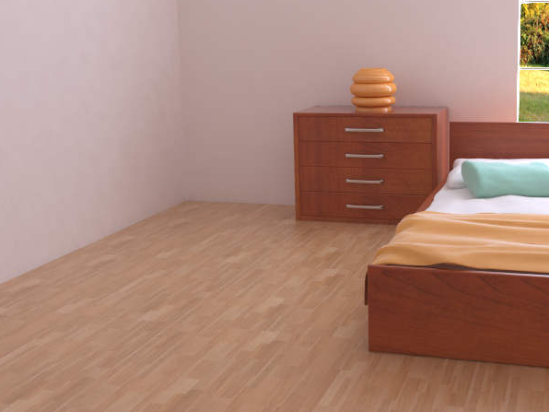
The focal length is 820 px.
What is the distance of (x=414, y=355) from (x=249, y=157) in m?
2.67

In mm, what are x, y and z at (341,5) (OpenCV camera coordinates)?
(394, -1181, 4766)

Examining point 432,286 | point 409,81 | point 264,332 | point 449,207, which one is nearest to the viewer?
point 432,286

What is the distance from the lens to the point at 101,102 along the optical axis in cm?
436

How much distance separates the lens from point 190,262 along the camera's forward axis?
3912mm

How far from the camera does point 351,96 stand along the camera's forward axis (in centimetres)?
486

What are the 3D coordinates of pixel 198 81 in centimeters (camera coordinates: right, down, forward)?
(-48, -79, 518)

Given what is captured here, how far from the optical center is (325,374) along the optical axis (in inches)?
102

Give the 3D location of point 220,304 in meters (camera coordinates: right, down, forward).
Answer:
(-0.21, 0.39, 3.28)

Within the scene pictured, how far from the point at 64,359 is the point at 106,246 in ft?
4.96

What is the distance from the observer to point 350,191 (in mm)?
4557

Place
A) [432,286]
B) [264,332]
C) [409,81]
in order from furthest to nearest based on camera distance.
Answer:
[409,81], [264,332], [432,286]

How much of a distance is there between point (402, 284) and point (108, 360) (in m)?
1.00

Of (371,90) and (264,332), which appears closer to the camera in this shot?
(264,332)

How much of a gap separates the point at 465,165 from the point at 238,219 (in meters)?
1.51

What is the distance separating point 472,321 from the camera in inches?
103

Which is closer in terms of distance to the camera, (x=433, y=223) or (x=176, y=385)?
(x=176, y=385)

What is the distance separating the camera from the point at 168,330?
9.92ft

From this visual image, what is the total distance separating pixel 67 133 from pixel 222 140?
1.31 m

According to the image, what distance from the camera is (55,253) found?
4.05m

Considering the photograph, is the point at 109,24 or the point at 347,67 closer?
the point at 109,24

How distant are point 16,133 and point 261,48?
1782 millimetres

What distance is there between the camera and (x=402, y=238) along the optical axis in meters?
2.95
